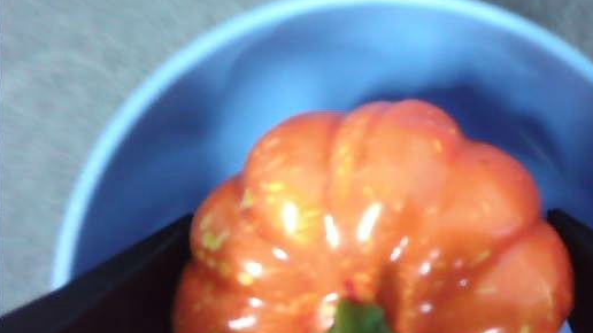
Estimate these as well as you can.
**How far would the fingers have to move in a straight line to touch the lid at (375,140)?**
The camera can't see the lid from here.

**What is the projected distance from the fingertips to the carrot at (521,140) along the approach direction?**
I can't spot any carrot.

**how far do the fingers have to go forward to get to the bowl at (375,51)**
1.0 inches

